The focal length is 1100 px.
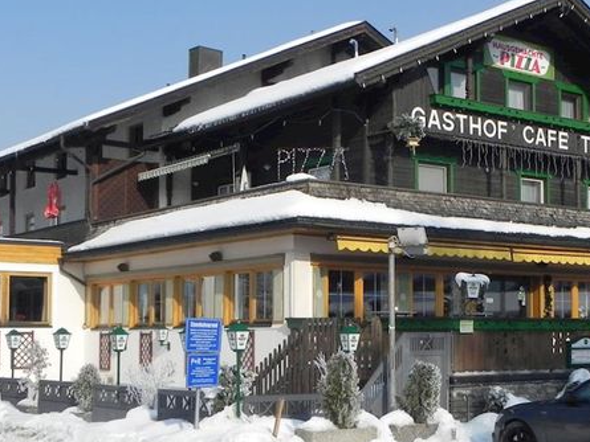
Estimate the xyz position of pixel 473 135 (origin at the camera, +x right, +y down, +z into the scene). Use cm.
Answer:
(463, -221, 2833)

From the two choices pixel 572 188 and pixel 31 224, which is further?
pixel 31 224

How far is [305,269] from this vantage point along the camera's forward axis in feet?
73.6

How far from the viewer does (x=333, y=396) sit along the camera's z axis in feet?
52.6

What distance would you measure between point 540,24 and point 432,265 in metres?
9.98

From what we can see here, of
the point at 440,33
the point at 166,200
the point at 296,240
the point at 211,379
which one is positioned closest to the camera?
the point at 211,379

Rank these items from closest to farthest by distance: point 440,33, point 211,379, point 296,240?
1. point 211,379
2. point 296,240
3. point 440,33

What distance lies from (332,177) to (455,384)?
34.2 ft

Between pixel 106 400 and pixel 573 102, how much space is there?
60.8ft

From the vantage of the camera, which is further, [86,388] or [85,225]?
[85,225]

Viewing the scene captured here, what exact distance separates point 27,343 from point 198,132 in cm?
725

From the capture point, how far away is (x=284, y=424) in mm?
16702

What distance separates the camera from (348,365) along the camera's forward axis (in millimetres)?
16273

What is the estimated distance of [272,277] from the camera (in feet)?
75.9

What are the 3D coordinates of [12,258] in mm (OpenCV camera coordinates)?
(-7495, 1003, 29735)

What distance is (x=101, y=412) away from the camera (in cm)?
2001

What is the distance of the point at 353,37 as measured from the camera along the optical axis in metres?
35.6

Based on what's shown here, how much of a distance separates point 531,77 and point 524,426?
57.5 ft

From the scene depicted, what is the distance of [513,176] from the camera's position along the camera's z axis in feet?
99.7

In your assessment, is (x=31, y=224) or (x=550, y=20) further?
(x=31, y=224)

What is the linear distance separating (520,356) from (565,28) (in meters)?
14.3

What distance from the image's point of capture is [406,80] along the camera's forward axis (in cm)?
2741

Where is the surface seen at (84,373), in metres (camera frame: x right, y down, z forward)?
(-3.88, 2.83, 20.59)
